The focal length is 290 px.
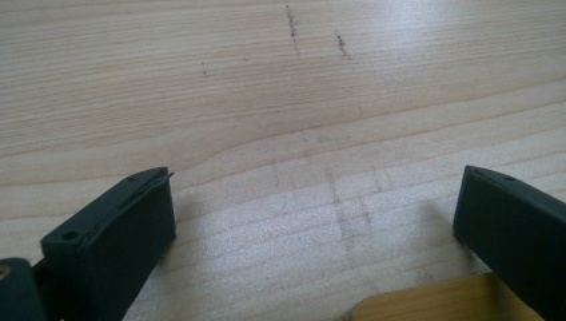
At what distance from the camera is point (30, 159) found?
4.42 inches

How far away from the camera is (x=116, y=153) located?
113mm

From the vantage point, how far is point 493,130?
4.59 inches

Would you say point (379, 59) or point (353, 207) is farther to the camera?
point (379, 59)

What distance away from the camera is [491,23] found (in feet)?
0.470

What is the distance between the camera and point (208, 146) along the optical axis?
0.114 meters

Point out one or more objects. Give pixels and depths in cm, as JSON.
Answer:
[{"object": "wooden coaster", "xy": [426, 304], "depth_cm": 8.2}]

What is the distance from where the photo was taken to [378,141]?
0.115 m

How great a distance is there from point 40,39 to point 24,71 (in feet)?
0.066

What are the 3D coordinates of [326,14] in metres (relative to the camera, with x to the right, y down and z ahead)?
(0.022, -0.074, 0.146)

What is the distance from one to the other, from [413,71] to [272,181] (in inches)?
3.22

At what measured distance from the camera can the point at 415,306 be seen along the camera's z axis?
0.081 m

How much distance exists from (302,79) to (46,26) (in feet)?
0.433

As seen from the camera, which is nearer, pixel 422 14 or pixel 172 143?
pixel 172 143

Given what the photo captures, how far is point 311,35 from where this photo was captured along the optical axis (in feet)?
0.460

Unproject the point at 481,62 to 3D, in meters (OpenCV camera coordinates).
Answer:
(0.091, -0.045, 0.132)

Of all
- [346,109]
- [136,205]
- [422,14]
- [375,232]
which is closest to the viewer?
[136,205]

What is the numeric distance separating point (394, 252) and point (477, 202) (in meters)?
0.031
